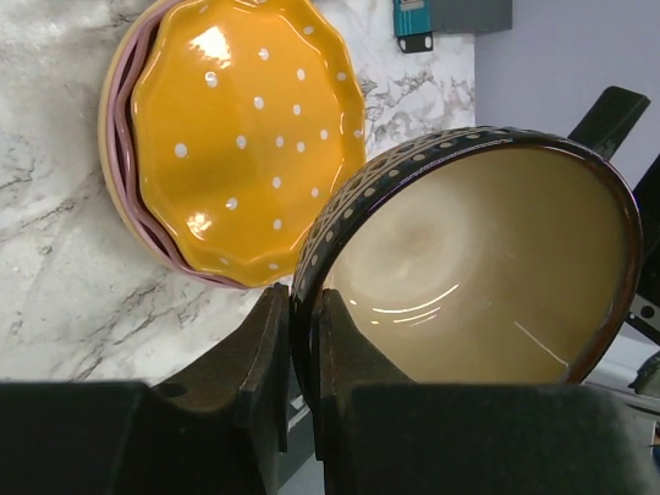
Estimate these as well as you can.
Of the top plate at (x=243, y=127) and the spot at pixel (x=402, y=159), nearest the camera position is the spot at pixel (x=402, y=159).
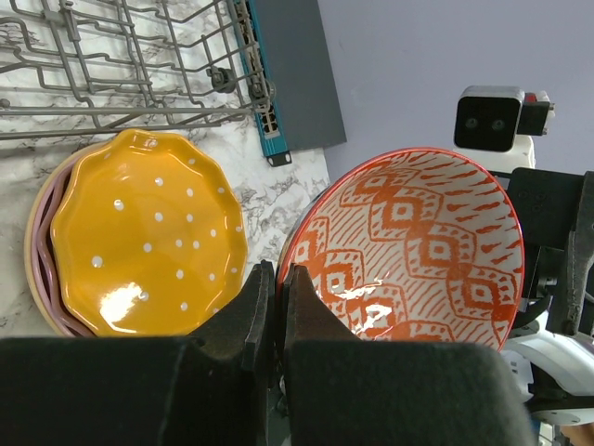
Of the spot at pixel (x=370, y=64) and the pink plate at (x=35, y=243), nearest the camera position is the pink plate at (x=35, y=243).
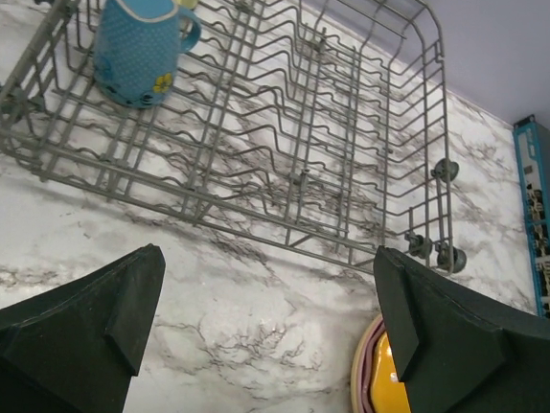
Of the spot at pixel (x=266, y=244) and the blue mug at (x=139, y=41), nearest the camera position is the blue mug at (x=139, y=41).
